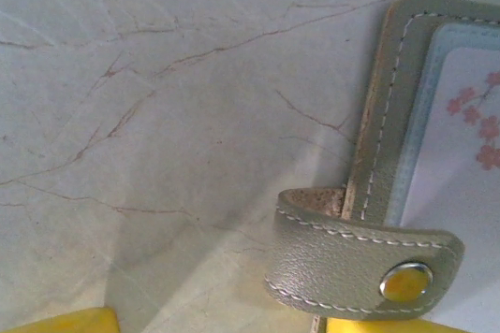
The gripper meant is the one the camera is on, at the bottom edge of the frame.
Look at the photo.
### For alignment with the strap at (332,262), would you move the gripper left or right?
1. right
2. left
1

